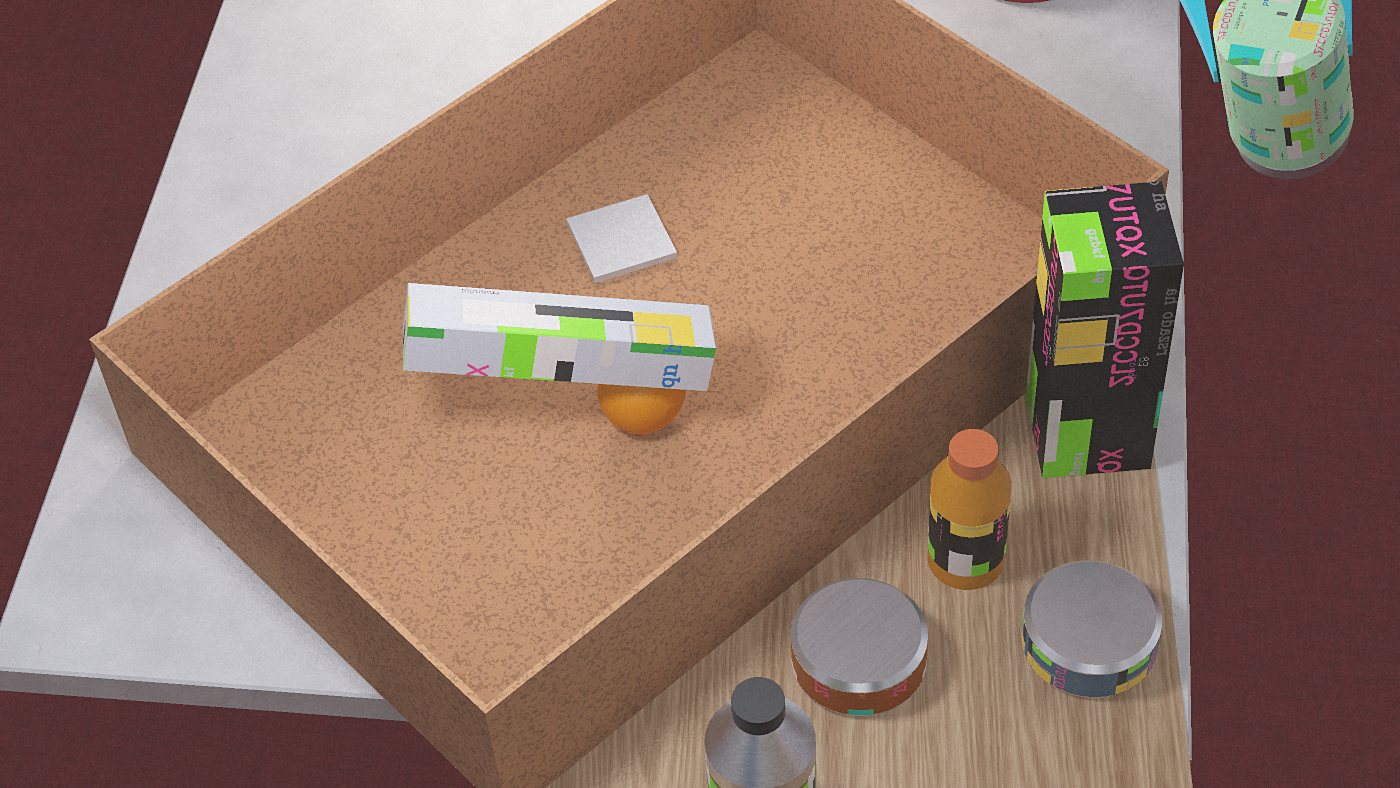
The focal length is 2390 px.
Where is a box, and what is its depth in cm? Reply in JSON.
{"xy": [1102, 327], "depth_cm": 147.5}
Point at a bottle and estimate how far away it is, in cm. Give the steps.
Pixel: (969, 513)
Edges: (930, 506), (1008, 512)
Span in pixels = √((1008 - 930)² + (512 - 506)²) = 78 px
True span ≈ 4.8 cm
Distance from the camera = focal length · true span / span in pixels = 2390 · 4.8 / 78 = 147.1 cm
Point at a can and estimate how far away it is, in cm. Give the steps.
Pixel: (1091, 628)
Edges: (1023, 620), (1159, 637)
Span in pixels = √((1159 - 1023)² + (637 - 620)²) = 137 px
True span ≈ 8.3 cm
Distance from the camera = focal length · true span / span in pixels = 2390 · 8.3 / 137 = 144.8 cm
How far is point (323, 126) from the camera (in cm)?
183.9
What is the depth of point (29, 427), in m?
2.471
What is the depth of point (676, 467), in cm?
160.8
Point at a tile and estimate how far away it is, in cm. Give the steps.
Pixel: (621, 238)
Edges: (580, 250), (662, 225)
Span in pixels = √((662 - 580)² + (250 - 225)²) = 86 px
True span ≈ 6.3 cm
Distance from the camera = focal length · true span / span in pixels = 2390 · 6.3 / 86 = 175.1 cm
